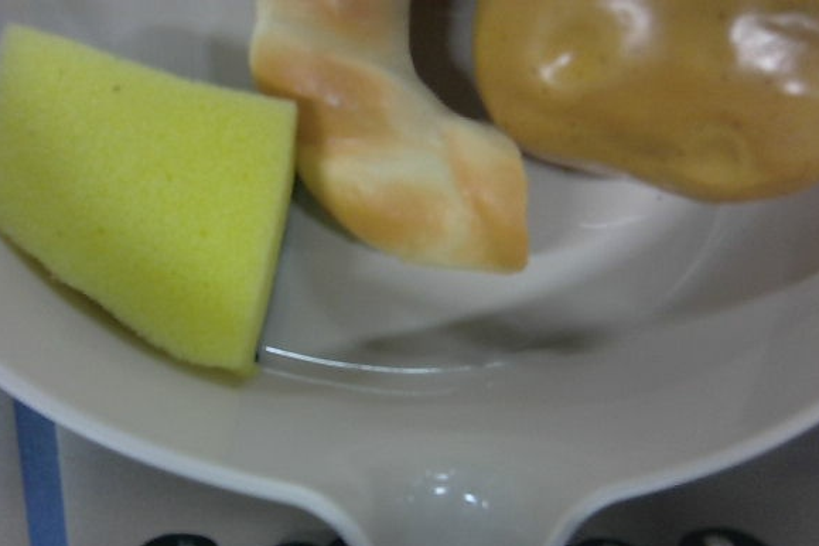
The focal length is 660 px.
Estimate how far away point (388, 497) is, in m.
0.122
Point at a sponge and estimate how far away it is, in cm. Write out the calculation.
Pixel: (136, 177)
Edges: (99, 303), (165, 72)
Apparent size = √((165 - 99)² + (303 - 72)²) = 240 px
Real size ≈ 5.0 cm
Depth = focal length · real size / apparent size = 660 · 5.0 / 240 = 13.8 cm
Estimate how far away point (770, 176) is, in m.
0.143
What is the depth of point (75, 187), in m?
0.136
